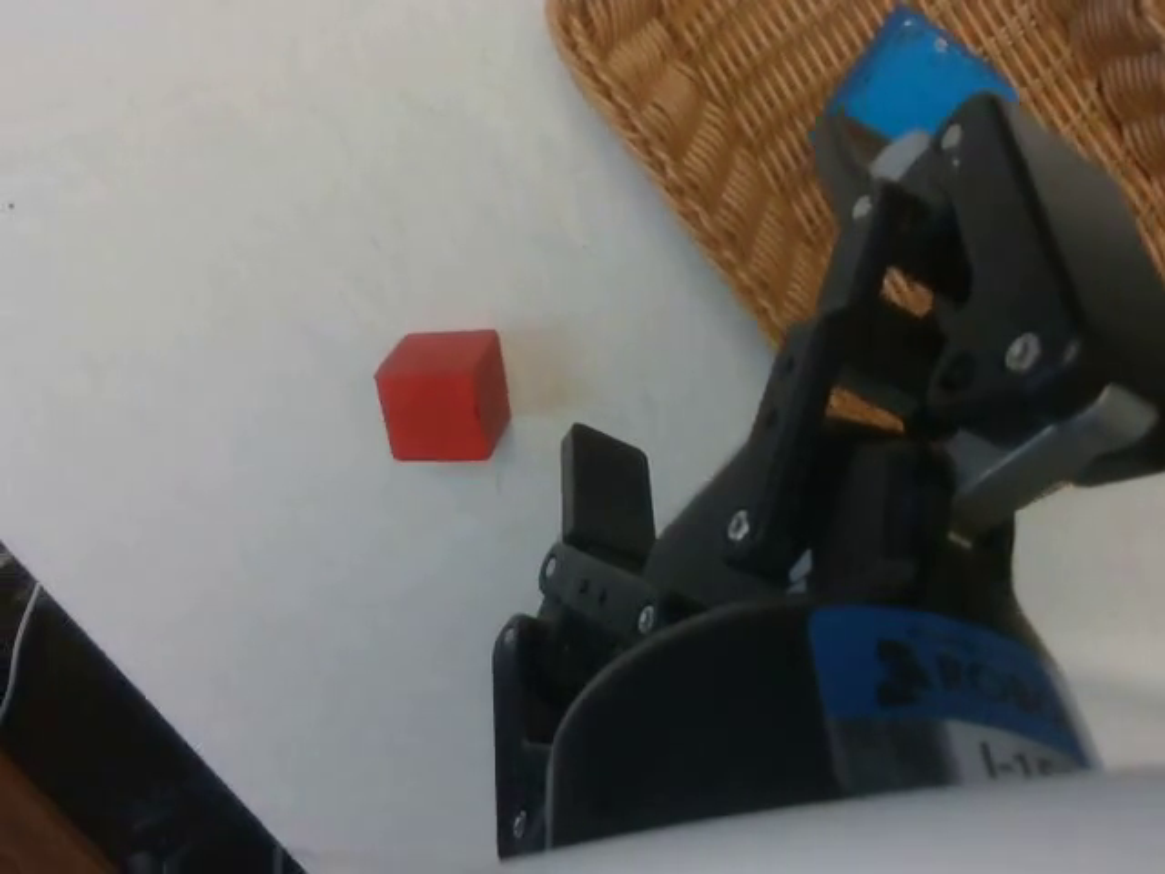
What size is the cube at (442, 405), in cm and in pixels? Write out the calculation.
True size ≈ 6.4 cm
Endpoints: (439, 334), (445, 459)
Apparent size = √((445 − 439)² + (459 − 334)²) = 125 px
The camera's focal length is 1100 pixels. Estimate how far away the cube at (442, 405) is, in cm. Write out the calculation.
Distance from the camera = focal length × true size ÷ apparent size = 1100 × 6.4 ÷ 125 = 56.3 cm
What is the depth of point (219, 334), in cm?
58.2
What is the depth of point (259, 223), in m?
0.55
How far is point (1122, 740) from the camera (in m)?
0.61
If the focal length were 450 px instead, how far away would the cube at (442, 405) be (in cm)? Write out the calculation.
Distance from the camera = focal length × true size ÷ apparent size = 450 × 6.4 ÷ 125 = 23.0 cm
